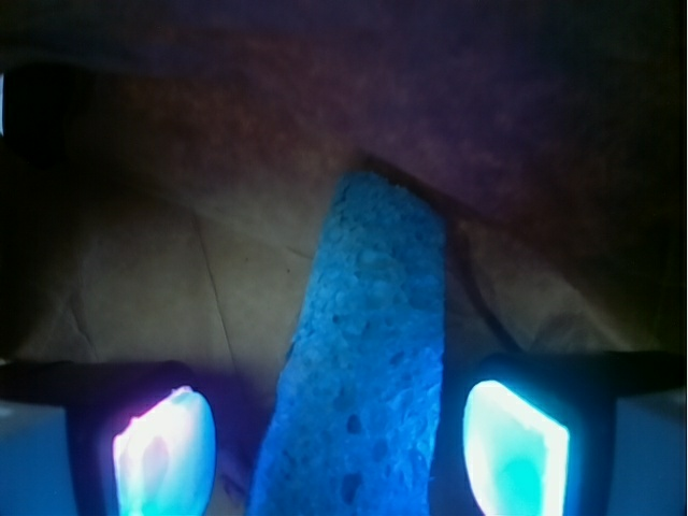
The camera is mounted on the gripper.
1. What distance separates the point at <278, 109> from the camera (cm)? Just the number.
8.7
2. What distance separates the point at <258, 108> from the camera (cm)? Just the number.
8.9
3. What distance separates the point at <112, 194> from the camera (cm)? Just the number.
9.7
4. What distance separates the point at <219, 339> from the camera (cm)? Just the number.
8.6
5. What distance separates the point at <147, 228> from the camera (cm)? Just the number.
9.4
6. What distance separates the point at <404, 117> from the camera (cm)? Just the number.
7.6
